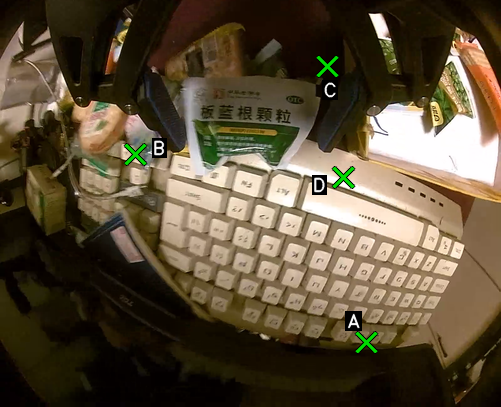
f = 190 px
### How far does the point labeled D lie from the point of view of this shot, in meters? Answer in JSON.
{"estimate_m": 0.11}

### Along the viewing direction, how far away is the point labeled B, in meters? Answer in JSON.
{"estimate_m": 0.13}

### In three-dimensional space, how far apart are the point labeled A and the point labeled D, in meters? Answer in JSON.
{"estimate_m": 0.15}

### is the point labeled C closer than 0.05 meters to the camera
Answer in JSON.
{"estimate": false}

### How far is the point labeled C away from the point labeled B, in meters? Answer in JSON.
{"estimate_m": 0.16}

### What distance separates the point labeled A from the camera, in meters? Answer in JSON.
{"estimate_m": 0.12}

